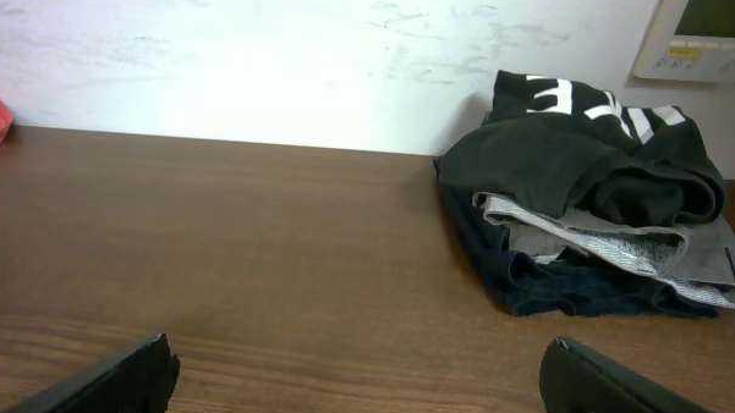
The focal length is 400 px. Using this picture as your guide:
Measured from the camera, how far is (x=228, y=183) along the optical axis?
51.1 centimetres

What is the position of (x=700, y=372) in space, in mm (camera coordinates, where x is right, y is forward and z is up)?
(253, 304, -126)

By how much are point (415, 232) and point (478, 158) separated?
0.106m

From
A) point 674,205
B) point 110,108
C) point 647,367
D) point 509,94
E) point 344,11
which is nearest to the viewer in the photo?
point 647,367

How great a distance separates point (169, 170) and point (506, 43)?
0.490 m

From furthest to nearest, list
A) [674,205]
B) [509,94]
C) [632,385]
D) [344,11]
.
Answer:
[344,11] → [509,94] → [674,205] → [632,385]

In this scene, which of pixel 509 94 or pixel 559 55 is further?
pixel 559 55

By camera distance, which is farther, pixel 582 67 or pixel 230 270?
pixel 582 67

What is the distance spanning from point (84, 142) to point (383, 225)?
491 millimetres

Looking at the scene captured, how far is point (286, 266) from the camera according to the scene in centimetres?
37.8

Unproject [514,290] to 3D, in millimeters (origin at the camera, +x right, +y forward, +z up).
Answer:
(123, 334, -70)

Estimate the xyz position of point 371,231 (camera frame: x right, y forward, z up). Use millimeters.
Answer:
(4, 438, -28)

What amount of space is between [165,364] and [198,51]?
1.875ft

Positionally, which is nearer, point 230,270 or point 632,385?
point 632,385

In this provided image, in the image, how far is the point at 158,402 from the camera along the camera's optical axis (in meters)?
0.086

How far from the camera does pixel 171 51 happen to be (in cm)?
56.3

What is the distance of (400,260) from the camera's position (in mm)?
398

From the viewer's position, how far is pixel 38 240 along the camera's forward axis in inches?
15.25

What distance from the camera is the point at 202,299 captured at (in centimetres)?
33.4

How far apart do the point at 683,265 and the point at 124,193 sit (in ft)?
1.913

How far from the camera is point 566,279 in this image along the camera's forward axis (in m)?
0.347

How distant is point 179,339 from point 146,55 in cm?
45.6

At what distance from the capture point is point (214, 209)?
1.500 feet
